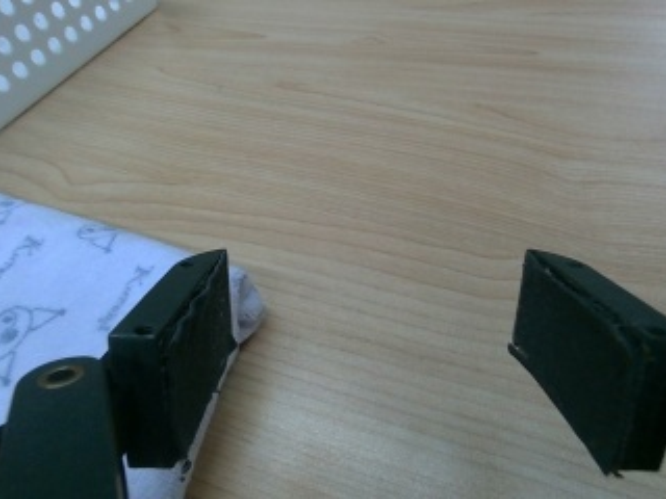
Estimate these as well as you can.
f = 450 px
The image puts the spot at (x=538, y=42) at a depth of 26.5 cm.
Of the two, the spot at (x=485, y=468) and the spot at (x=98, y=385), the one nearest the camera is the spot at (x=98, y=385).
The distance between the lens and the spot at (x=288, y=94) is 26.2 cm.
The spot at (x=660, y=208) appears at a camera distance of 17.9 cm.
The distance between the camera and the spot at (x=121, y=80) comes out to 29.7 cm.
From the viewpoint of this photo, the spot at (x=363, y=333) is 16.1 cm away.
